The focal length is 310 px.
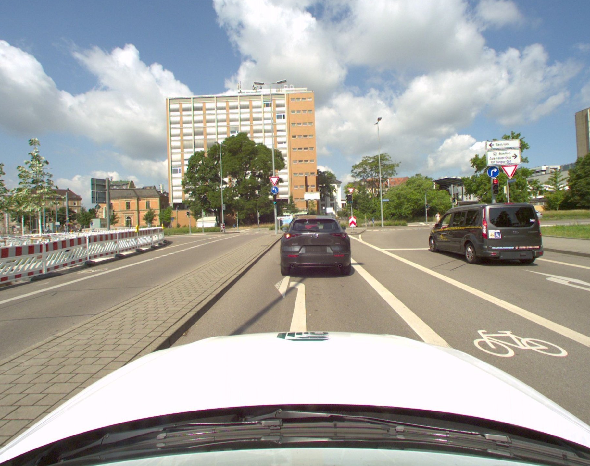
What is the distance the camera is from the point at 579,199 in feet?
187

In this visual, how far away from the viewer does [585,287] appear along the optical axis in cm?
625

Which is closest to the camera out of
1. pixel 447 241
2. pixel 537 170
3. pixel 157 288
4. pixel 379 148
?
pixel 157 288

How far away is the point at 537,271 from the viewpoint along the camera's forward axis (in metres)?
8.00

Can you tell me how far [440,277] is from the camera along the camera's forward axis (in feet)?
24.7

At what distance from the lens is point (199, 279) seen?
23.4ft

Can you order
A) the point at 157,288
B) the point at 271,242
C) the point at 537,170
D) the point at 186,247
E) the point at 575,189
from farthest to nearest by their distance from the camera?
the point at 575,189
the point at 537,170
the point at 186,247
the point at 271,242
the point at 157,288

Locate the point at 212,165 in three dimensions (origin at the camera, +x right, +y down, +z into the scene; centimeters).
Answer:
(-1628, -1334, 6164)

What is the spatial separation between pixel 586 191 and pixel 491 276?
68377 mm

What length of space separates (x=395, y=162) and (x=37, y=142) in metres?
74.9

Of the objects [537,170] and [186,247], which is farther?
[537,170]

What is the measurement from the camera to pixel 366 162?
246 ft

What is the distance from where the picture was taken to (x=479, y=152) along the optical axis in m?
16.6

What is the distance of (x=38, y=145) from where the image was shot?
15.6m

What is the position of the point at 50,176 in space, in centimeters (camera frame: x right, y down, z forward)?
(-1242, -289, 1600)

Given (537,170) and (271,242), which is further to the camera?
(537,170)

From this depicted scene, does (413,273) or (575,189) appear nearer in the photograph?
(413,273)

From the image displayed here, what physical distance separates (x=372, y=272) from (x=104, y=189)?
30.7 m

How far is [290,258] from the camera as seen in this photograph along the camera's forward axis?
7409 mm

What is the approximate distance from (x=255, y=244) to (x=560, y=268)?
1153cm

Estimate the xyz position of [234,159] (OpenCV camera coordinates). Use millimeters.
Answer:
(-12236, -14676, 62795)

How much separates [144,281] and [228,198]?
179 ft

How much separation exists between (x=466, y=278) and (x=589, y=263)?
4.90 m
